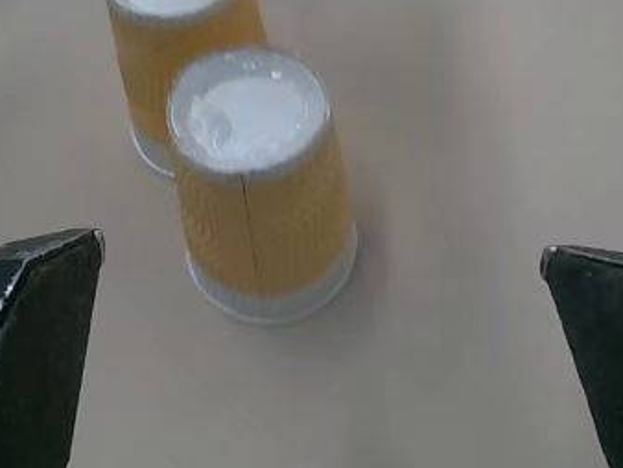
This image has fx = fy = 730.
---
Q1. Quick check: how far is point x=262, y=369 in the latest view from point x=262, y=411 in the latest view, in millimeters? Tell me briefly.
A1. Somewhere around 16 millimeters.

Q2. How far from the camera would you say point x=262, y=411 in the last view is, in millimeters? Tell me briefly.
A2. Depth: 258 millimeters.

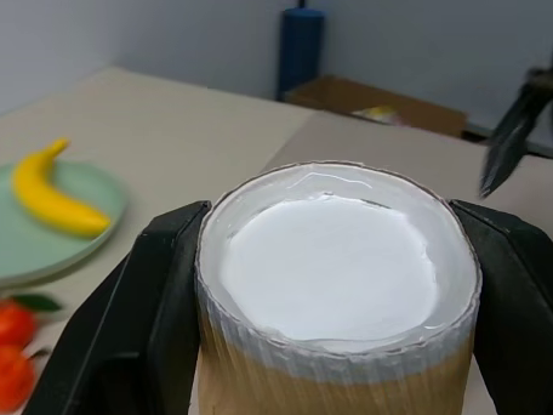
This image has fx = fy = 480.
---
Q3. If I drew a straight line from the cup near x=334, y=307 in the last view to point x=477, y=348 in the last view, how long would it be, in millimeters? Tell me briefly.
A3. roughly 29 millimeters

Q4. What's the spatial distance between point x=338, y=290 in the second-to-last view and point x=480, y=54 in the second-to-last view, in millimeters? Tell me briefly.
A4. ~145 millimeters

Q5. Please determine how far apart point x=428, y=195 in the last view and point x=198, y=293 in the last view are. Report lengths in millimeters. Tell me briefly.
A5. Straight line: 48 millimeters.

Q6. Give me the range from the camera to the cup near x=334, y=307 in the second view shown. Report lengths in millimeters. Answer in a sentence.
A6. The depth is 78 millimeters.

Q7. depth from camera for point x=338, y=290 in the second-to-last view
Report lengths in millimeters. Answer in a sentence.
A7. It's 282 millimeters away.

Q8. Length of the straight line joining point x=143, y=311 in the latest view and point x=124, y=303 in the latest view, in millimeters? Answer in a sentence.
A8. That's roughly 4 millimeters.

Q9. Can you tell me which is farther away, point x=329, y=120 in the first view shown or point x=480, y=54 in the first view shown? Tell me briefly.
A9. Point x=480, y=54 in the first view shown, by depth.

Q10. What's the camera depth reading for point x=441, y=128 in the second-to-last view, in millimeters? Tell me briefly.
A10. Roughly 324 millimeters.

